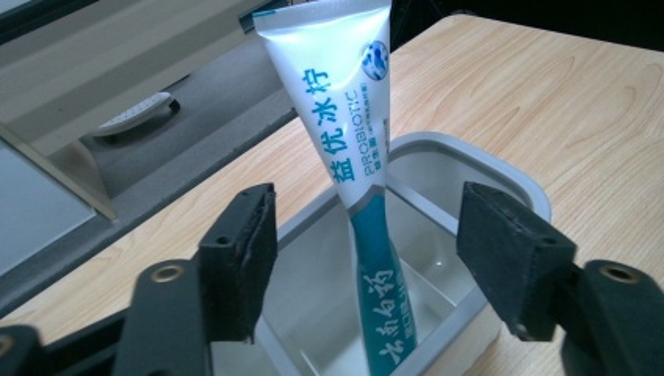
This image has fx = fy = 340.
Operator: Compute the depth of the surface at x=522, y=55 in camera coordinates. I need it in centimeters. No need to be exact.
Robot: Approximately 37 cm.
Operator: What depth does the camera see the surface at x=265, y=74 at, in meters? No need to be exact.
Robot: That's 1.78 m.
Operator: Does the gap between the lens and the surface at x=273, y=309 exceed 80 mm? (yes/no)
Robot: yes
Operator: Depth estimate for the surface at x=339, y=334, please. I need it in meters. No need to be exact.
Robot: About 0.21 m from the camera.
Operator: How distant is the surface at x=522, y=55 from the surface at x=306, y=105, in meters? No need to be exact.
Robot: approx 0.35 m
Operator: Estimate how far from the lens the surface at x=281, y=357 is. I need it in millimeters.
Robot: Roughly 128 mm from the viewpoint.
